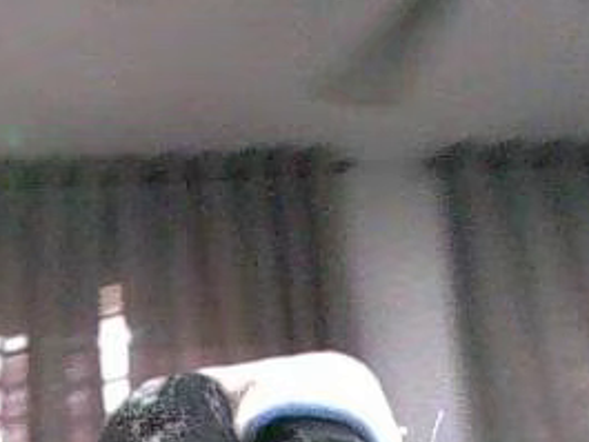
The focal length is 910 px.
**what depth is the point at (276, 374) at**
About 85mm

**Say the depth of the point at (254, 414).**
About 80mm

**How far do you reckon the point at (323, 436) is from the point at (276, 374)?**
About 11mm

